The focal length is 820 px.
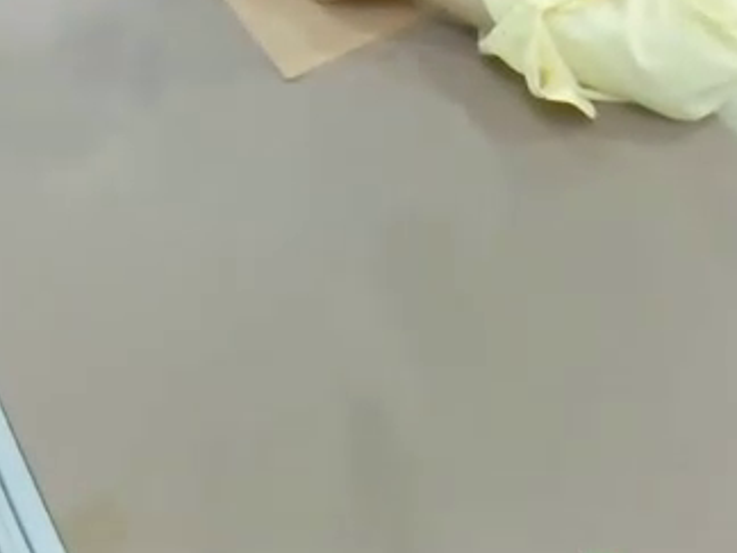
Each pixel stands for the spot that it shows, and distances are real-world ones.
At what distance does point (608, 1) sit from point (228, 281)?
1.177 ft

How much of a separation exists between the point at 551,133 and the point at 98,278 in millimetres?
368

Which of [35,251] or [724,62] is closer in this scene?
[724,62]

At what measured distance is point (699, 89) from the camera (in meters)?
0.602

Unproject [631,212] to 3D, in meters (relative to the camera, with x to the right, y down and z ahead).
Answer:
(0.196, -0.050, 0.599)

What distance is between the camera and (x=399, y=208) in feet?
2.014

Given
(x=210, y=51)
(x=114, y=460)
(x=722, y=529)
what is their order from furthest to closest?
(x=210, y=51) > (x=114, y=460) > (x=722, y=529)

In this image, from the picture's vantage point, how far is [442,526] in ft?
1.633

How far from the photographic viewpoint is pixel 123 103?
68.9 centimetres

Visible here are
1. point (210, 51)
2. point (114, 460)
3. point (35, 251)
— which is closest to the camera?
point (114, 460)

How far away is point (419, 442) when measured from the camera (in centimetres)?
52.6

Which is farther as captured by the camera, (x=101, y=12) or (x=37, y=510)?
(x=101, y=12)

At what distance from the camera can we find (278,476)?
521 mm

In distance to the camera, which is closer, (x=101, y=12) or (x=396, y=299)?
(x=396, y=299)

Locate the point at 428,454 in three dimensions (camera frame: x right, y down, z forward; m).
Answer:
(0.039, 0.113, 0.521)

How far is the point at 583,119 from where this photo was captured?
643mm

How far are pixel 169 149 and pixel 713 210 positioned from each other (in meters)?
0.433

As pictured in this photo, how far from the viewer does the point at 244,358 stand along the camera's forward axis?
1.849 ft

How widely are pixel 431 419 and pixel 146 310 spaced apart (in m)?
0.221

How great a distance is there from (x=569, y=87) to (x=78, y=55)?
442mm

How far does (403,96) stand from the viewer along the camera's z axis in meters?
0.665

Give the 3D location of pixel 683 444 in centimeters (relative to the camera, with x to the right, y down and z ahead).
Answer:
(20.8, 10.8, 51.0)

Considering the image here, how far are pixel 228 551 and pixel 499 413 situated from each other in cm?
19.7
